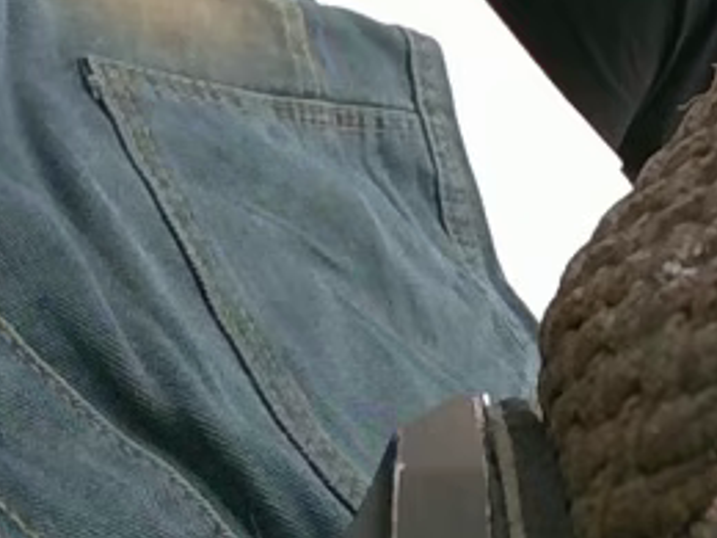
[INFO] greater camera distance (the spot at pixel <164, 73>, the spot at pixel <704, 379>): the spot at pixel <164, 73>
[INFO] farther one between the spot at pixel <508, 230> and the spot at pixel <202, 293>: the spot at pixel <508, 230>
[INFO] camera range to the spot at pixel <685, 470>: 2.4in
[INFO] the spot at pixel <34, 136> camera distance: 11.0in
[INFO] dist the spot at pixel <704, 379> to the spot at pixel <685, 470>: 0.2in
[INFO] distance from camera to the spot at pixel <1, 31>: 11.4in
